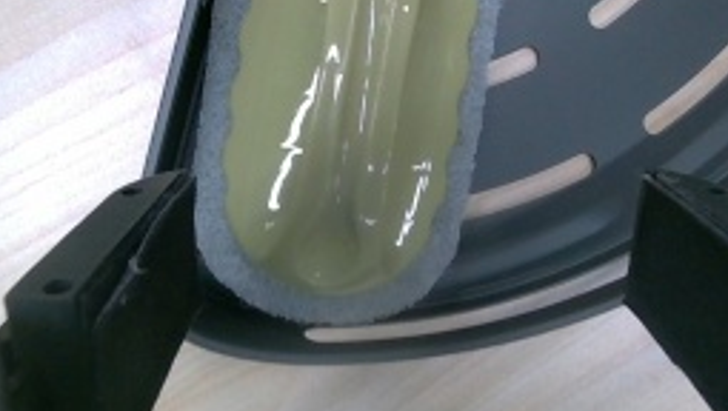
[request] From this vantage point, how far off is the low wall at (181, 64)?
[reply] ~15.4 cm
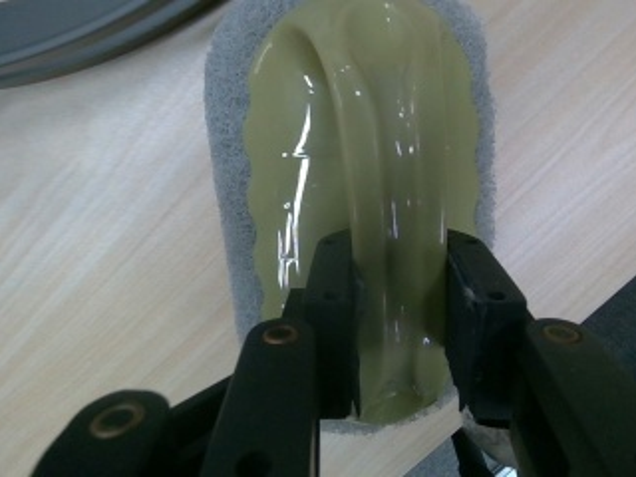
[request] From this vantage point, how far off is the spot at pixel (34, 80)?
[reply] ~16.9 cm
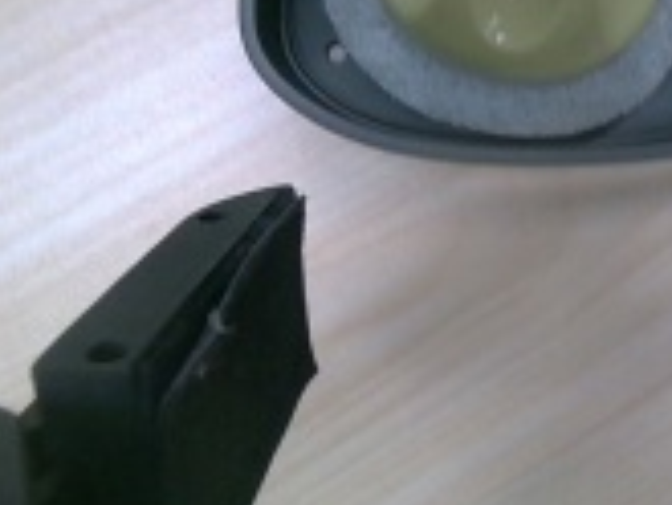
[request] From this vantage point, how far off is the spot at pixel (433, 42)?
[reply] ~16.9 cm
